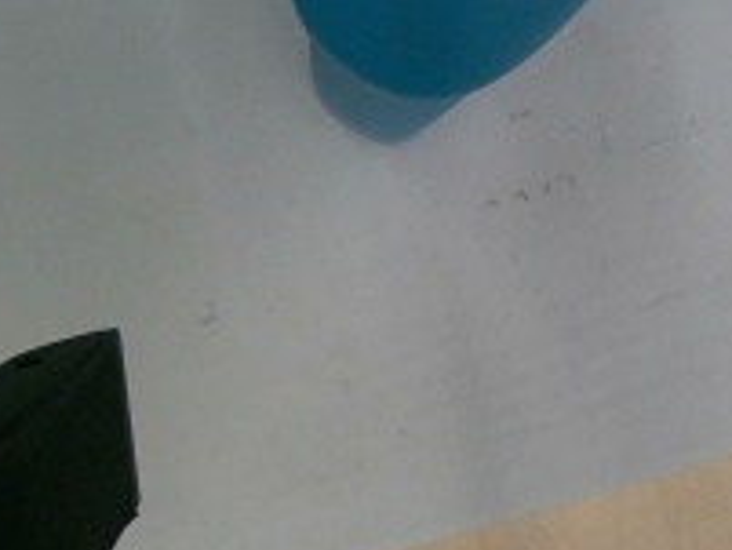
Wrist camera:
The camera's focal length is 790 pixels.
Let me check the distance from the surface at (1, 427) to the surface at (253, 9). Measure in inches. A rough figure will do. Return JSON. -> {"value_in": 9}
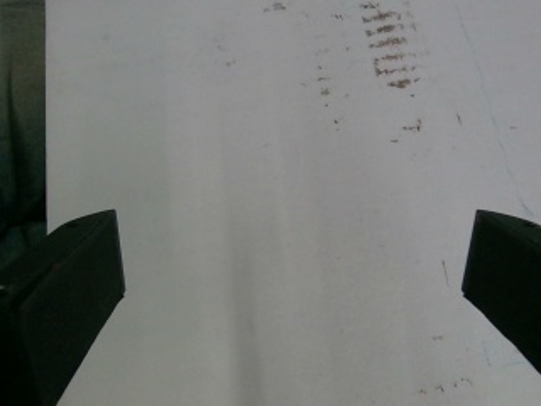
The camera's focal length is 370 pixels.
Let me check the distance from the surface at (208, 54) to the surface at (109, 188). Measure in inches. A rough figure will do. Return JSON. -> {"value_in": 4}
